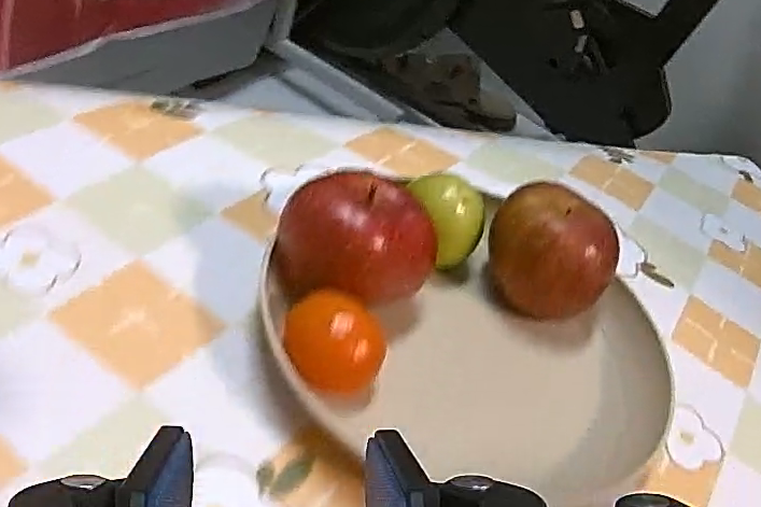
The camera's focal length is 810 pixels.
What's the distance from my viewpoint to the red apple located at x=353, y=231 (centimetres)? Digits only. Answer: 32.2
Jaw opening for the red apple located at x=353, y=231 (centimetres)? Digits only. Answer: 6.7
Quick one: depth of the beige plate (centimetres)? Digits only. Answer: 34.1
